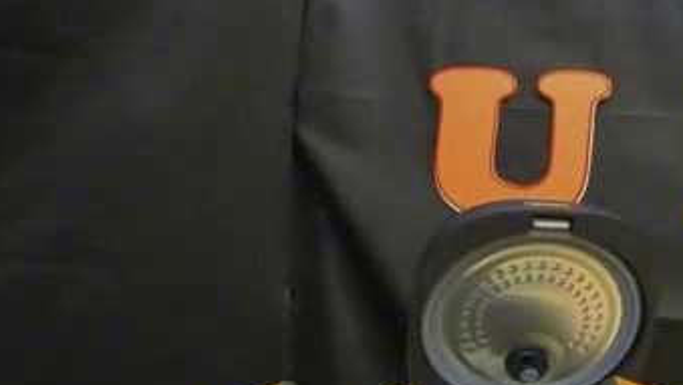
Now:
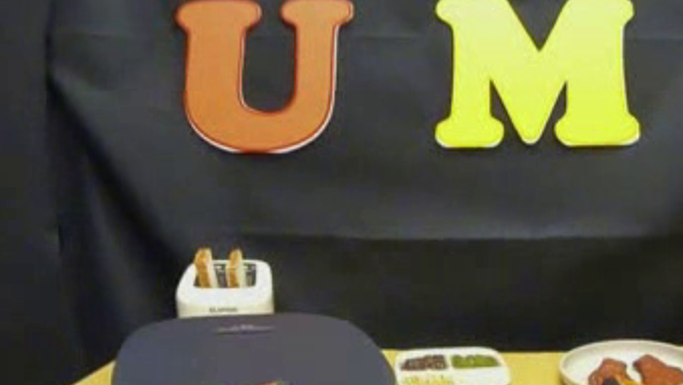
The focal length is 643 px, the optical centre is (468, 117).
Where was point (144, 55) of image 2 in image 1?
[393, 120]
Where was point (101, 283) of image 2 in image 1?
[328, 339]
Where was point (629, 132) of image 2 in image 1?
out of view
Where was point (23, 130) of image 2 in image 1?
[262, 183]
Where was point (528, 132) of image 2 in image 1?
out of view
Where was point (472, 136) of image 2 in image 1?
out of view
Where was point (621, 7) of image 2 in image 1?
out of view
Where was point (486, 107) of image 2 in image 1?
out of view
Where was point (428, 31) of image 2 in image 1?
out of view
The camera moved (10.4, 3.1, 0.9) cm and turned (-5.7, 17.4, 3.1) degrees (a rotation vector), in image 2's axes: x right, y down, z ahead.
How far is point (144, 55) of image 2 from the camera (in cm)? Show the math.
Same point in image 1: (393, 120)
Lens distortion: too large to triangulate
Estimated depth ≈ 98.5 cm
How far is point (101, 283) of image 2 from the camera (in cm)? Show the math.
Same point in image 1: (328, 339)
Lens distortion: too large to triangulate
Estimated depth ≈ 97.2 cm
